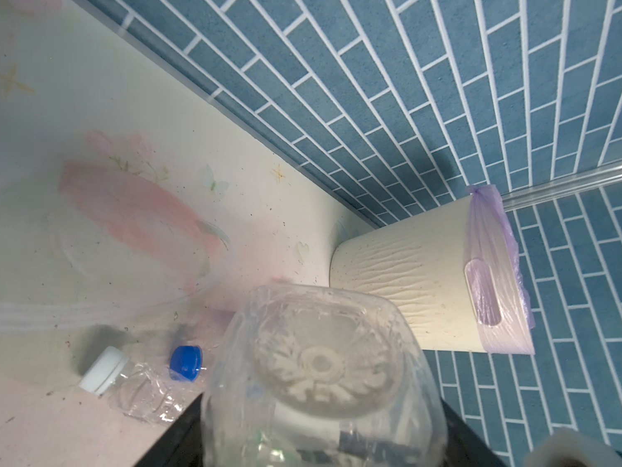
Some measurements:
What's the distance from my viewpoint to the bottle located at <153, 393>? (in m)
0.269 m

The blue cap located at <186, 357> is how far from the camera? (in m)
0.267 m

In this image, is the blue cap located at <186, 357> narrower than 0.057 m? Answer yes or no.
yes

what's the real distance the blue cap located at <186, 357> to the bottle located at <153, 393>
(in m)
0.048 m

